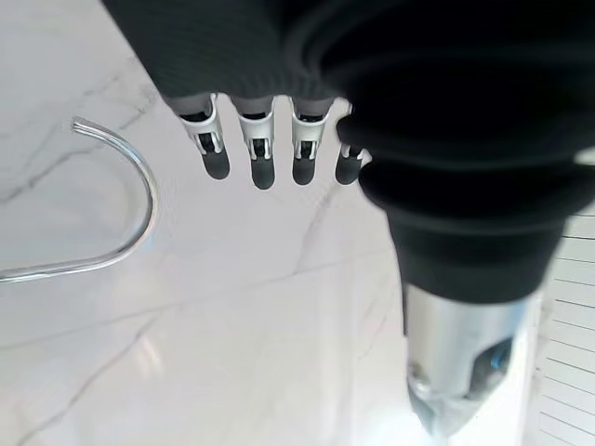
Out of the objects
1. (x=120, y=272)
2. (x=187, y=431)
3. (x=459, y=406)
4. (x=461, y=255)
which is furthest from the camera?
(x=187, y=431)

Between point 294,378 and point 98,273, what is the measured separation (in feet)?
1.96

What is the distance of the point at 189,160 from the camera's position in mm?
621

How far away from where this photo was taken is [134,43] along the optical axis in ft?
0.24

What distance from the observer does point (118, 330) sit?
580 mm

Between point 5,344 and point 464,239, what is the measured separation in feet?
2.28

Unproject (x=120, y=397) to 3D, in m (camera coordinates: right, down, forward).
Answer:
(-0.375, 0.325, 0.595)

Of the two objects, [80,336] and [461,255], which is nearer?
[461,255]

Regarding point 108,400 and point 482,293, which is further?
point 108,400

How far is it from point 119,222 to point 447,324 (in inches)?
24.70

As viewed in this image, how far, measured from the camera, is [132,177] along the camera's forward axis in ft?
1.86

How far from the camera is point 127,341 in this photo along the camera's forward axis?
0.59m

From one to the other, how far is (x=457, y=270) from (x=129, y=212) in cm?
63.0

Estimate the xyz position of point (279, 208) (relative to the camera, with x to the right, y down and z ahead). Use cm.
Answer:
(-6.5, -8.0, 76.7)

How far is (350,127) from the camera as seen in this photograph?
0.07 m

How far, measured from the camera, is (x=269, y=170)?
0.527ft

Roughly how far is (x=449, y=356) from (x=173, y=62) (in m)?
0.11

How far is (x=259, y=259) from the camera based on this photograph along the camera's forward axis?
74.7cm

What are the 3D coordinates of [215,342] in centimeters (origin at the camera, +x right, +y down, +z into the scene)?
(-21.3, 24.9, 69.9)

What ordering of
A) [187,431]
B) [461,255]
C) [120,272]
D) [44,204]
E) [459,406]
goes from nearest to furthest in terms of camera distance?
[461,255] → [459,406] → [44,204] → [120,272] → [187,431]

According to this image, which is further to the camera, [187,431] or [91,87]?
[187,431]

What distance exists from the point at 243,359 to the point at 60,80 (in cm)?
68.3

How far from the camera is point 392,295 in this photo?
1.17 meters
